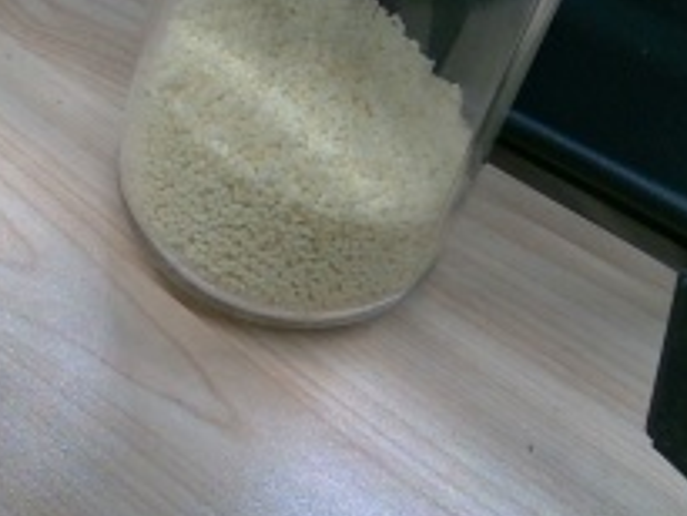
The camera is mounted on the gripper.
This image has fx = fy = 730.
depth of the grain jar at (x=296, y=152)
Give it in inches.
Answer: approx. 5.8 in
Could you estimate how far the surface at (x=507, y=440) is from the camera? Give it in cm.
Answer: approx. 18.3 cm
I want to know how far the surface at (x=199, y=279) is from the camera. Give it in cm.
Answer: approx. 16.9 cm
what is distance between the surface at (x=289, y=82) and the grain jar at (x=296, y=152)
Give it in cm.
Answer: approx. 1.4 cm
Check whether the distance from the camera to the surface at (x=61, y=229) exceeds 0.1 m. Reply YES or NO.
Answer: YES
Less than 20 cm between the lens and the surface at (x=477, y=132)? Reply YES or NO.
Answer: YES
